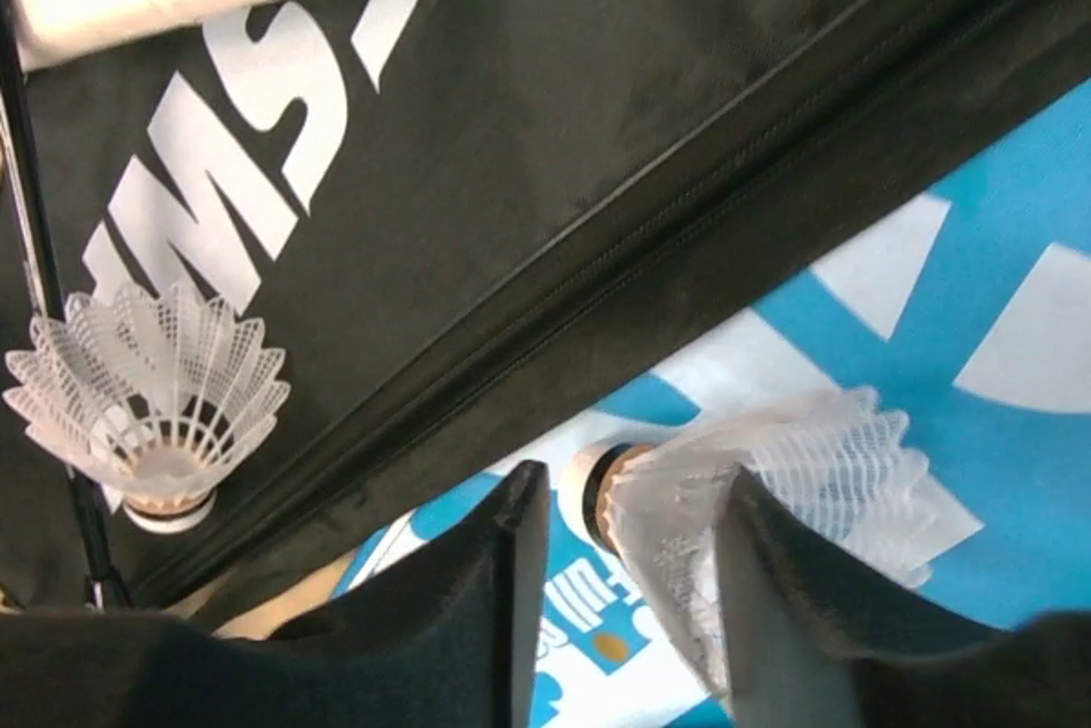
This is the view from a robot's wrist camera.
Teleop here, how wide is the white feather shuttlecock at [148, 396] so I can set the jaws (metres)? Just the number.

0.057

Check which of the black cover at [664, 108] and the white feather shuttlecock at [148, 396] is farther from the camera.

white feather shuttlecock

